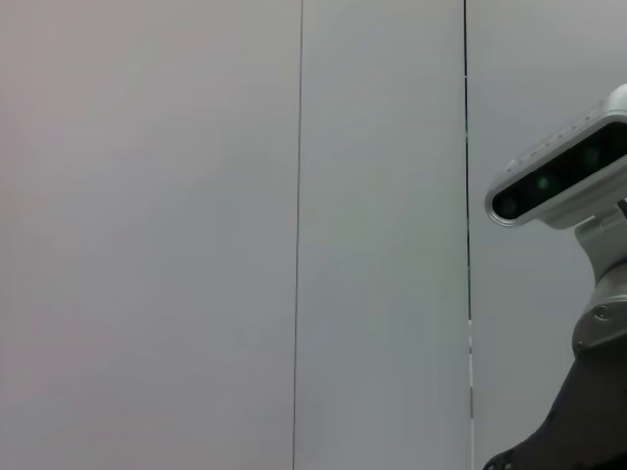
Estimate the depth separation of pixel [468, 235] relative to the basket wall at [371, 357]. I'd need a view that shows the basket wall, and this one doesn't.
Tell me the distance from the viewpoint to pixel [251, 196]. 633 millimeters
